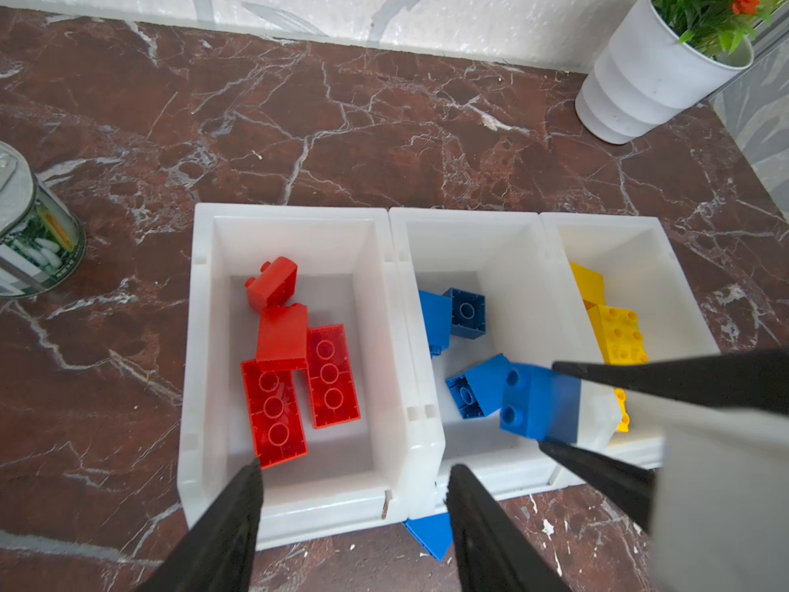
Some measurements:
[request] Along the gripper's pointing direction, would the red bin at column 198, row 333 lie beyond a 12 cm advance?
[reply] Nope.
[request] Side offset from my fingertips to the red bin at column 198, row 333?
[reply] For the red bin at column 198, row 333: 7.9 cm to the left.
